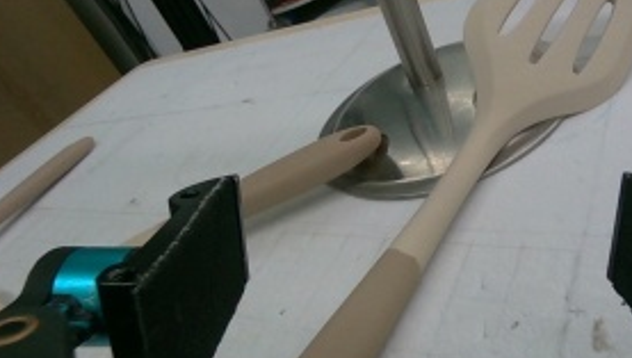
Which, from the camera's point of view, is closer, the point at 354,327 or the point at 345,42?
the point at 354,327

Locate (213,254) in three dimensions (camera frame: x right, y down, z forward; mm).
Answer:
(-17, 13, 89)

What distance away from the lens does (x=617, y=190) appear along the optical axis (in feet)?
0.56

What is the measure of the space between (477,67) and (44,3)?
2.07 metres

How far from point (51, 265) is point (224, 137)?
0.30m

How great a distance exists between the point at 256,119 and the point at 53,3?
1.91 metres

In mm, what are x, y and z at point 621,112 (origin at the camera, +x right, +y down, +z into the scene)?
(133, -29, 201)

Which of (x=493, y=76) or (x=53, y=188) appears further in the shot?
(x=53, y=188)

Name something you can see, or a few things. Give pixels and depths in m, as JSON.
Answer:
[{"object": "beige slotted silicone turner", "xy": [487, 126], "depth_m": 0.211}, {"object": "utensil stand", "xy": [395, 151], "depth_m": 0.242}]

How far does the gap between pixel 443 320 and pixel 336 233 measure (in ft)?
0.25

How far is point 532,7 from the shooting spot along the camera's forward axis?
0.23 m

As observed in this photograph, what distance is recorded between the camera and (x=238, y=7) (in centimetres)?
257.4

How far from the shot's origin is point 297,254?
0.23m

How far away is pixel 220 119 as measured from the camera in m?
0.41

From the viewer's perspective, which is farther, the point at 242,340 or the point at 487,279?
the point at 242,340

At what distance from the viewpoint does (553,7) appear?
0.743 ft

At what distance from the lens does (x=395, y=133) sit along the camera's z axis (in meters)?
0.25

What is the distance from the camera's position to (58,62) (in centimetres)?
192.9
